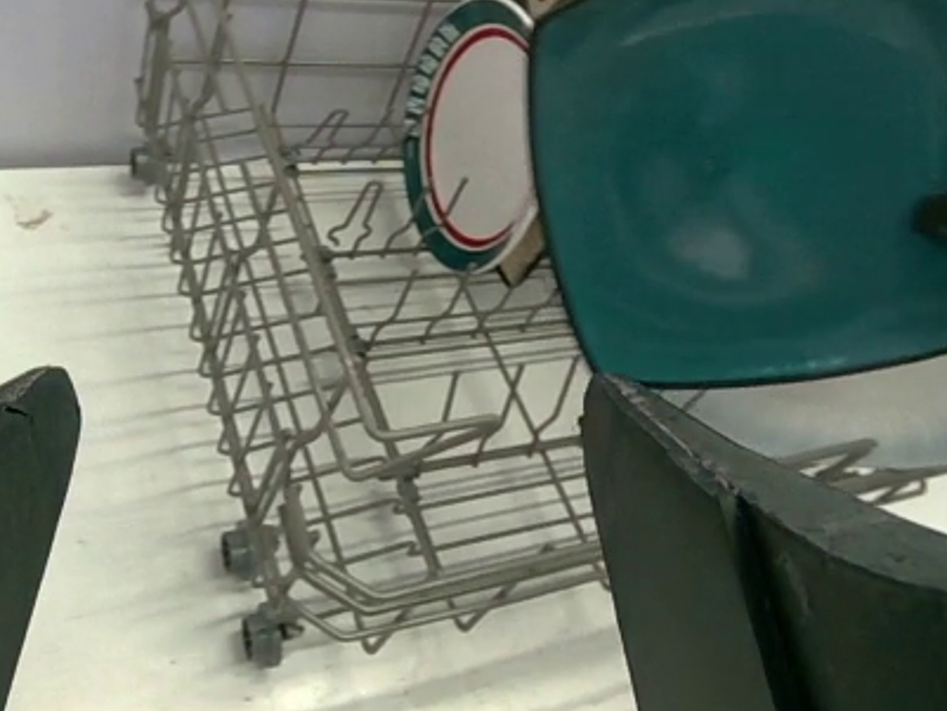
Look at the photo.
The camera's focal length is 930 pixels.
The teal plate @ [749, 107] is located 11.7 in from the end effector's fingertips.
